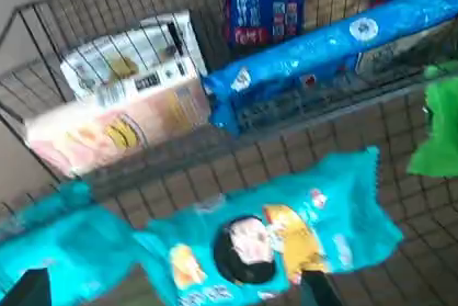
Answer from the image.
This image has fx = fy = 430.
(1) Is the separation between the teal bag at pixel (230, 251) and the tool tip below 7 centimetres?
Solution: yes
